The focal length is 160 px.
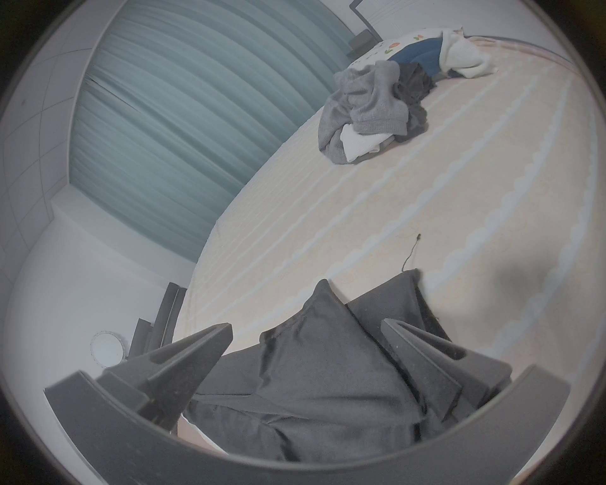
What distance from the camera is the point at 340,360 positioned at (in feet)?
0.420

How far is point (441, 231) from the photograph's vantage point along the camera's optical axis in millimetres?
130

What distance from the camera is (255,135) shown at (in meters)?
1.258

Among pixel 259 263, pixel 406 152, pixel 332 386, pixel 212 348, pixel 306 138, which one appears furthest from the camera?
pixel 306 138

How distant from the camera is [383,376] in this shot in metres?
0.094

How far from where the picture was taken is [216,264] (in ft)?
2.109

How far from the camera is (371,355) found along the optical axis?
110 mm

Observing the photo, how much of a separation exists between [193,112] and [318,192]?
1.575 meters

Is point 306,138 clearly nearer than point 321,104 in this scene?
Yes

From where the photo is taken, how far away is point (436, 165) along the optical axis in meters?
0.162

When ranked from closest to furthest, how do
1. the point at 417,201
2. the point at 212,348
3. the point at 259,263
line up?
the point at 212,348
the point at 417,201
the point at 259,263

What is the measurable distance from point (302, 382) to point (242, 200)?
0.966 m

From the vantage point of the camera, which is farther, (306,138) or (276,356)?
(306,138)

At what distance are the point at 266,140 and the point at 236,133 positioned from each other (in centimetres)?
28.2

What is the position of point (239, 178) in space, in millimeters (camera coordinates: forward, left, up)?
(1521, 639, 648)

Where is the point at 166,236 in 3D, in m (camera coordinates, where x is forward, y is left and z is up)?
(1.896, 1.915, 0.091)

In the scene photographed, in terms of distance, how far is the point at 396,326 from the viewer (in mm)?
76

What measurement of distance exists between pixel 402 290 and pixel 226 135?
5.481 ft

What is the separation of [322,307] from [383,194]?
6.61 inches

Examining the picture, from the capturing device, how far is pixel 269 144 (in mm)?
1323

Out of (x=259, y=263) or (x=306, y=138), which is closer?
(x=259, y=263)

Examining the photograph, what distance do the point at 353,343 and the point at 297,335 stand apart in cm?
8.0

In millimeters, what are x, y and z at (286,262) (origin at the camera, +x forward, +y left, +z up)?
(287, 28, -35)
